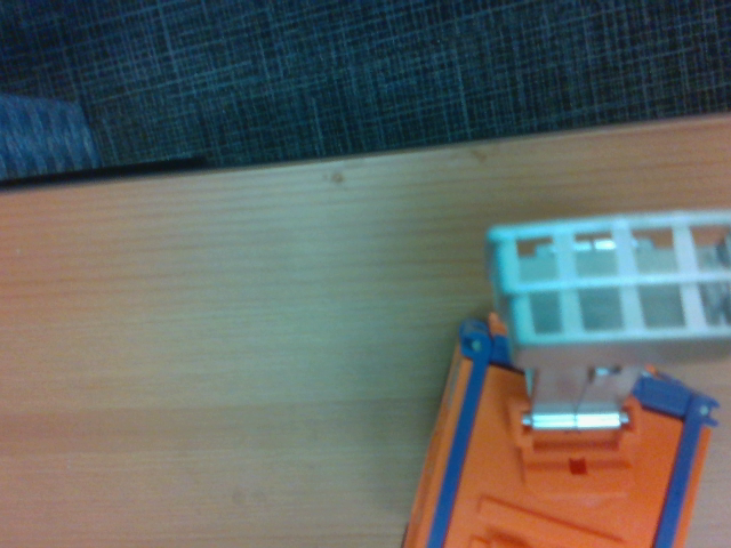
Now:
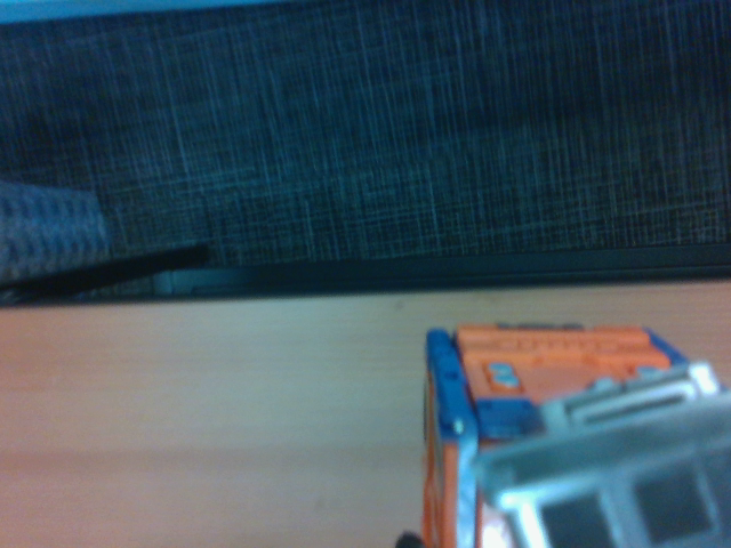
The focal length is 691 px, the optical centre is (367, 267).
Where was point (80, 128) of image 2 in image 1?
[57, 30]
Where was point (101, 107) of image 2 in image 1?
[76, 4]
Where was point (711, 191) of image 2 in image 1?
out of view
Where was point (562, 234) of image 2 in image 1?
[621, 119]
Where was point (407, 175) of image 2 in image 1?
[429, 58]
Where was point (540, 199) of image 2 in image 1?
[594, 76]
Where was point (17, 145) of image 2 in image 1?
out of view
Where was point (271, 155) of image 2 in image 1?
[269, 46]
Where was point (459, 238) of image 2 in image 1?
[495, 132]
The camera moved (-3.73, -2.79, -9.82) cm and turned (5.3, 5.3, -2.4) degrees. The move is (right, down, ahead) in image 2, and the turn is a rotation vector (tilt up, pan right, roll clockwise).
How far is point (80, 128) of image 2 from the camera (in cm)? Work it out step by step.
Same point in image 1: (57, 30)
Lens distortion: small
Without the rotation = (57, 30) rotated by (-5.3, -5.3, 2.4) degrees = (-4, 76)
Parallax in x = -4 − 80 = -84 px
Pixels from centre = -4 − 367 = -371 px
Depth = (focal length × move right − pixels from centre × move ahead) / parallax = (691 × (-3.73) − (-371) × (-9.82)) / (-84) = (-2577.43 − 3643.22) / (-84) = -6220.65 / (-84) = 74.1 cm
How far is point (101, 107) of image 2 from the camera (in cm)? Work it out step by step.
Same point in image 1: (76, 4)
Lens distortion: small
Without the rotation = (76, 4) rotated by (-5.3, -5.3, 2.4) degrees = (19, 52)
Parallax in x = 19 − 101 = -82 px
Pixels from centre = 19 − 367 = -348 px
Depth = (focal length × move right − pixels from centre × move ahead) / parallax = (691 × (-3.73) − (-348) × (-9.82)) / (-82) = (-2577.43 − 3417.36) / (-82) = -5994.79 / (-82) = 73.1 cm
